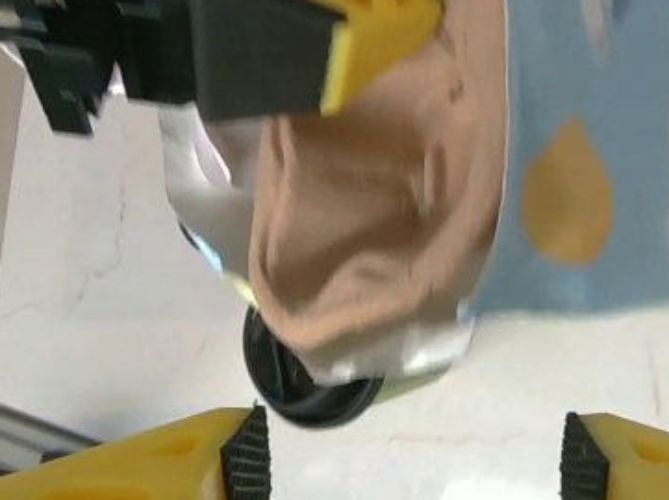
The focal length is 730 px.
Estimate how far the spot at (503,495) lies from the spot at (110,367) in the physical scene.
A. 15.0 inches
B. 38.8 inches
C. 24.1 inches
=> A
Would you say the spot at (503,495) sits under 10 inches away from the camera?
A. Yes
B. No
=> B
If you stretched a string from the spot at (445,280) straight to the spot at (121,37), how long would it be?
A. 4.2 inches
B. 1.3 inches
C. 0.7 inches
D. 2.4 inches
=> A
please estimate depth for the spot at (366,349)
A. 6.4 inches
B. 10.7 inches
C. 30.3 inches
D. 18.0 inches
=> A
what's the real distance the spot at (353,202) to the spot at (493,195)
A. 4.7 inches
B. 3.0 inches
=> B
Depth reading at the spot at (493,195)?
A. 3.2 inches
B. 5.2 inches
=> B
